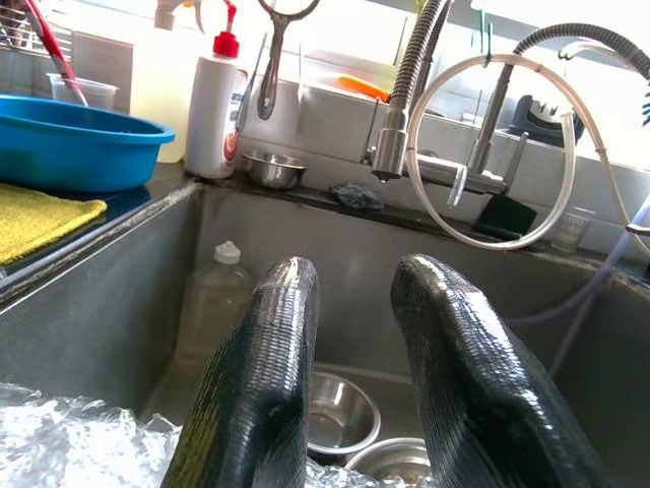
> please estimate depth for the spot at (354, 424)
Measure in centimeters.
I'd estimate 45.5 centimeters.
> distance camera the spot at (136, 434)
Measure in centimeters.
10.7 centimeters from the camera.
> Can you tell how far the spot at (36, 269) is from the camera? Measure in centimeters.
About 21.8 centimeters from the camera.
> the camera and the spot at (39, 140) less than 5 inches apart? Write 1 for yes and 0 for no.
0
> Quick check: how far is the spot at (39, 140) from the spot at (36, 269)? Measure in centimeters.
Roughly 12.8 centimeters in a straight line.
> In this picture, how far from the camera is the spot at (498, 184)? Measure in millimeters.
About 512 millimeters.
